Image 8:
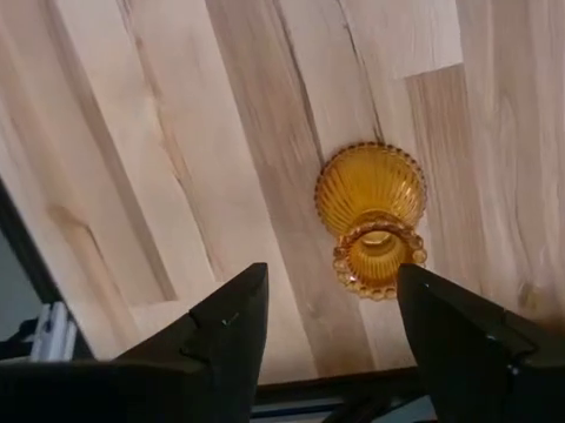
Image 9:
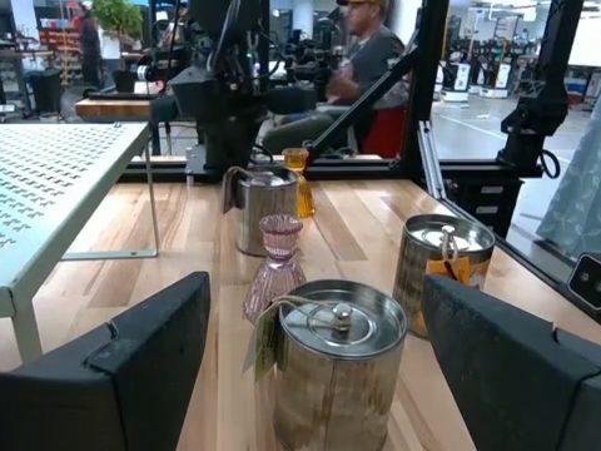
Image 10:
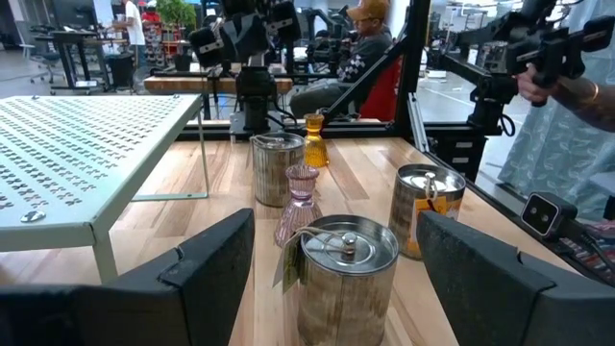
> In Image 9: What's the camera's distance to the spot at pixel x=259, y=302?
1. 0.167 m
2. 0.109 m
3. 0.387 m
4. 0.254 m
3
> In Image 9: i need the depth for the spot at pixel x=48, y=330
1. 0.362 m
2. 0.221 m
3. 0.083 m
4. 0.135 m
1
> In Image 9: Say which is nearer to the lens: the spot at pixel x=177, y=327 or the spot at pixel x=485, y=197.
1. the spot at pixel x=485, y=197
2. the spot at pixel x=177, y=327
2
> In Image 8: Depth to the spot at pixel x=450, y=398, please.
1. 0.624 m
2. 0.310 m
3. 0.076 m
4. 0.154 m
3
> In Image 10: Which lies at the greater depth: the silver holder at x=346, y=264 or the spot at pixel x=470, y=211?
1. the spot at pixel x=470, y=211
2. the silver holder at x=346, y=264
1
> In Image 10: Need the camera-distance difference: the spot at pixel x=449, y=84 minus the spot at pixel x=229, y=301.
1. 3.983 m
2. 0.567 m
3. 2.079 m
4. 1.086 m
1
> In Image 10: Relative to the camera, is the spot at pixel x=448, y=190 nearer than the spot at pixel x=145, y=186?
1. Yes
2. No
1
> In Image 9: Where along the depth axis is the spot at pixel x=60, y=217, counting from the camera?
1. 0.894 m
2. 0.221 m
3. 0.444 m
2
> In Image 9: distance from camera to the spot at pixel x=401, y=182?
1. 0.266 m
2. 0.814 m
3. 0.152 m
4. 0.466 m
2
